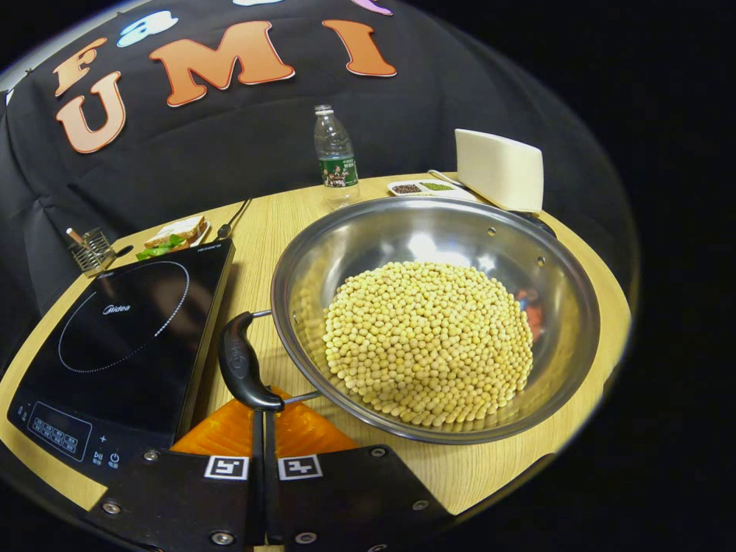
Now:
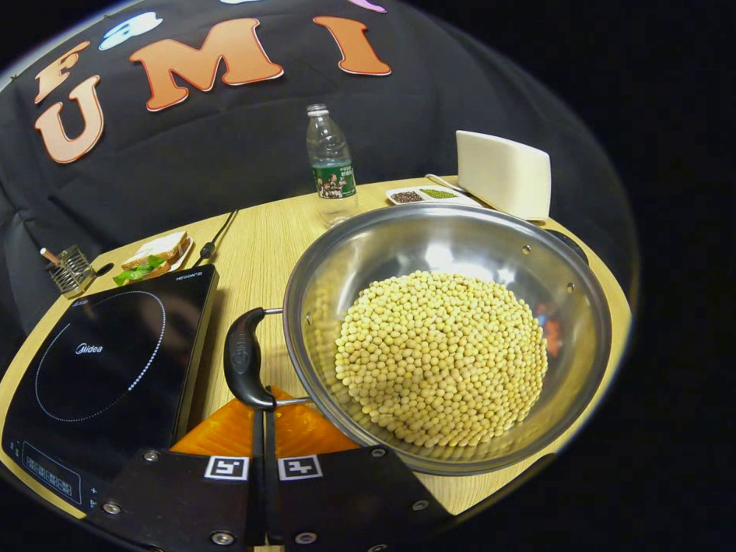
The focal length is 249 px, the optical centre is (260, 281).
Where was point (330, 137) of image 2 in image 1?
[334, 133]
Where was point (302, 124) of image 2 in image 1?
[310, 121]
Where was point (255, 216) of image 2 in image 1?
[267, 204]
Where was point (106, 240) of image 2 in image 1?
[123, 226]
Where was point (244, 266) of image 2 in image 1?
[257, 246]
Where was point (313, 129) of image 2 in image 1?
[320, 126]
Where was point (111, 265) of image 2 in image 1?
[131, 247]
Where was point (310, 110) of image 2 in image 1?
[317, 110]
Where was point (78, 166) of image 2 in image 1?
[99, 156]
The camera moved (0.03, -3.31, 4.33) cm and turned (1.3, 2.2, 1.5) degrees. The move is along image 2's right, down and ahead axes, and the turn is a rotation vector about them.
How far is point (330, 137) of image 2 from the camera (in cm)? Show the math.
Match in image 1: (334, 133)
Lens distortion: too large to triangulate
Estimated depth ~ 28.3 cm
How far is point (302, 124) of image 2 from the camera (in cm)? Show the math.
Match in image 1: (310, 121)
Lens distortion: too large to triangulate
Estimated depth ~ 49.8 cm
